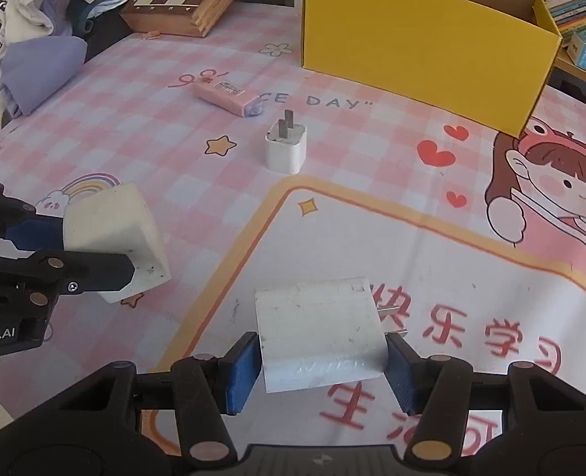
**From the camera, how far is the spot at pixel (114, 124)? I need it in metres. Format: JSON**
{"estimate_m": 0.329}

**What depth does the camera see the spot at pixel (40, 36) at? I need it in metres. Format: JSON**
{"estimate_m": 0.379}

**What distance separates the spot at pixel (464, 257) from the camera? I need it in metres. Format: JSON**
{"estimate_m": 0.235}

